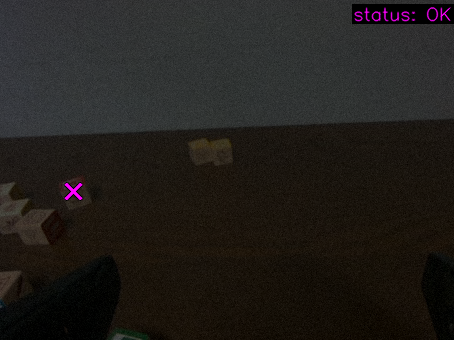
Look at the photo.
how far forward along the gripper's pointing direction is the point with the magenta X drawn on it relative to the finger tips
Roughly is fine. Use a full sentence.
The approach-axis offset between the TCP and the point with the magenta X drawn on it is 0.28 metres.
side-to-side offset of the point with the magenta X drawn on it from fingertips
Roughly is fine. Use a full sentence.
Compared with the fingertips, the point with the magenta X drawn on it sits off to the side by 0.25 metres left.
